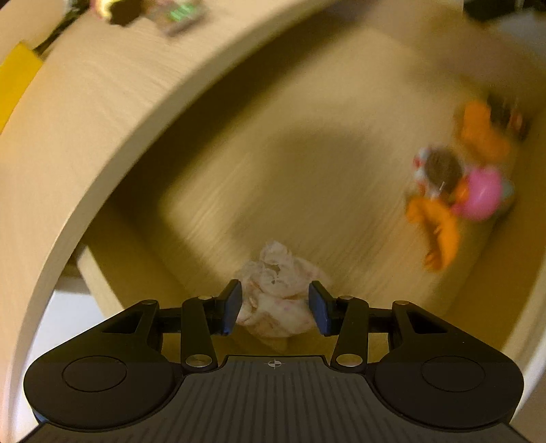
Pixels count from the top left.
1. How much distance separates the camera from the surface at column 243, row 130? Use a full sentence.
The surface at column 243, row 130 lies at roughly 0.231 m from the camera.
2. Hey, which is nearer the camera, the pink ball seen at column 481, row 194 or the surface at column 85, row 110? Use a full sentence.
Comparing the pink ball seen at column 481, row 194 with the surface at column 85, row 110, the nearer to the camera is the surface at column 85, row 110.
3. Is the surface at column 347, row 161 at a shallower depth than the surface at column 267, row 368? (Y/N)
N
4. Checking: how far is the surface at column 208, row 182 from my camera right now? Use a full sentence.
The surface at column 208, row 182 appears at a camera distance of 0.224 m.
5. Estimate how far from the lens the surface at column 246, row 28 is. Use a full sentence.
The surface at column 246, row 28 sits 0.104 m from the camera.
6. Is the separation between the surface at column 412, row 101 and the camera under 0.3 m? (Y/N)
Y
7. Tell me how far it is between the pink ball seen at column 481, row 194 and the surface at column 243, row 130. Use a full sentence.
A straight line from the pink ball seen at column 481, row 194 to the surface at column 243, row 130 would be 0.216 m long.
